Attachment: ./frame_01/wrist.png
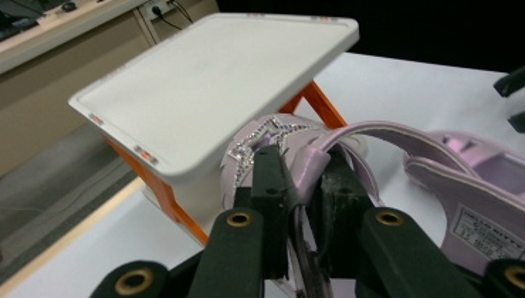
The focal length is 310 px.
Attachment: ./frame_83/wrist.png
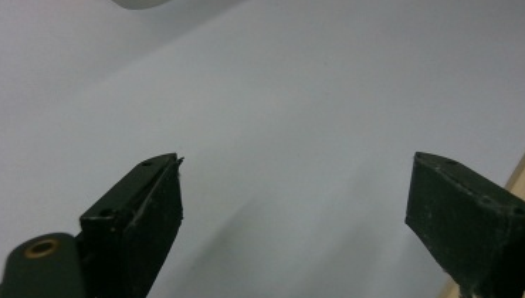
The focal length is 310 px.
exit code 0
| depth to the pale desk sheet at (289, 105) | 0.160 meters. |
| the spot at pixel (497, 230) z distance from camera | 0.060 meters. |
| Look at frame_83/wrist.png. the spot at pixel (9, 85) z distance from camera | 0.182 meters. |
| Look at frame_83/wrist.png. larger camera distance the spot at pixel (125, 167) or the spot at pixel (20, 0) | The spot at pixel (20, 0). |
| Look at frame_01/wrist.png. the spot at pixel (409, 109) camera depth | 0.445 meters. |
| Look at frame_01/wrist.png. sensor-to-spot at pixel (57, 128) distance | 1.416 meters. |
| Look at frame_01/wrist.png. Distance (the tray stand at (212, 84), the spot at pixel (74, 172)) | 1.864 meters. |
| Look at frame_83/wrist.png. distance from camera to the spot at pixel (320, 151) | 0.142 meters. |
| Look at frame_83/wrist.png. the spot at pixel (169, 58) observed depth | 0.188 meters. |
